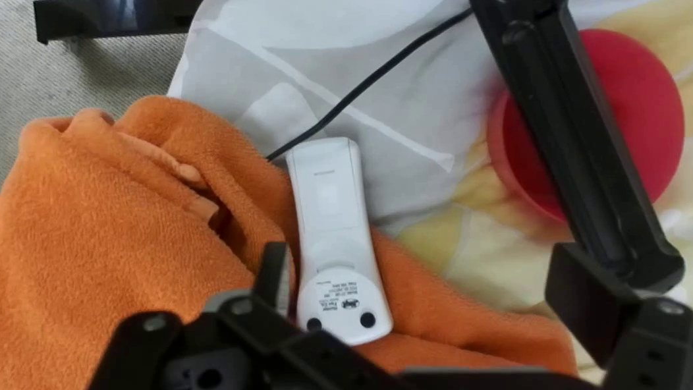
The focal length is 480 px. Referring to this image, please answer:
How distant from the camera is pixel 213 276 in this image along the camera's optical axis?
264 mm

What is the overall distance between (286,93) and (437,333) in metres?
0.183

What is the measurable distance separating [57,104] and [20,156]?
0.815 meters

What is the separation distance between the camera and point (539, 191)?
293 mm

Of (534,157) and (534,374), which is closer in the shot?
(534,374)

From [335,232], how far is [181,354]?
0.203m

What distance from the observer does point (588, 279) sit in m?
0.138

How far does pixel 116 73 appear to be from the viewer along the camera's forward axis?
1.002m

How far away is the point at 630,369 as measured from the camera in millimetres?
89

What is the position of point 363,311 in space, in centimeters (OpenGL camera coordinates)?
(1.0, -7.1, -29.0)

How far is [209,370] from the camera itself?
111 mm

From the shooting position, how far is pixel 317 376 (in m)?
0.084

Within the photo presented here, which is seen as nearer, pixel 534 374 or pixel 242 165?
pixel 534 374

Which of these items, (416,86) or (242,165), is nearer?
(242,165)

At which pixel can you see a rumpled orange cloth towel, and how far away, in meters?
[104,231], 0.264 meters

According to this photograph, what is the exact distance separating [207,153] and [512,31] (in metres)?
0.185

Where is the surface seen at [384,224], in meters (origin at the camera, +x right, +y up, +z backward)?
(0.025, -0.020, -0.328)

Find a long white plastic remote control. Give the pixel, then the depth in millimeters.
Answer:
[335,231], 305 millimeters

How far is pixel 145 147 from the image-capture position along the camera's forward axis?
0.290m
